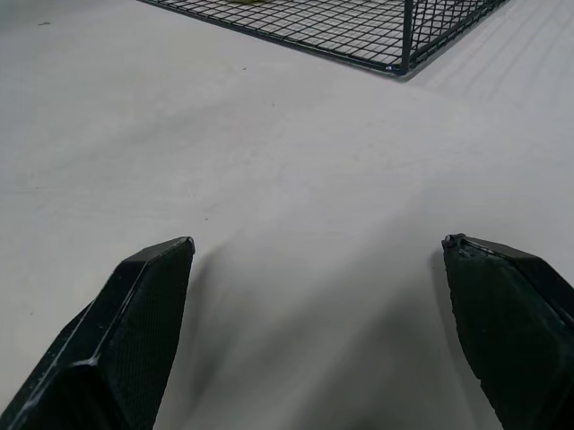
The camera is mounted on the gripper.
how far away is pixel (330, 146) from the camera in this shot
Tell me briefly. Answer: 5.8 inches.
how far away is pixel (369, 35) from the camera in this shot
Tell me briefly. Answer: 8.9 inches.
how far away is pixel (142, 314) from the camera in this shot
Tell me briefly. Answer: 2.7 inches.
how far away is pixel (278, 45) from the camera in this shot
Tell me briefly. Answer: 8.9 inches.
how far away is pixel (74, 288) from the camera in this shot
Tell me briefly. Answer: 4.3 inches.
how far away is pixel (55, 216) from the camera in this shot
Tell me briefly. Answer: 5.2 inches.
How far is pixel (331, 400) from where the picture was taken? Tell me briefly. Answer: Its depth is about 3.3 inches.
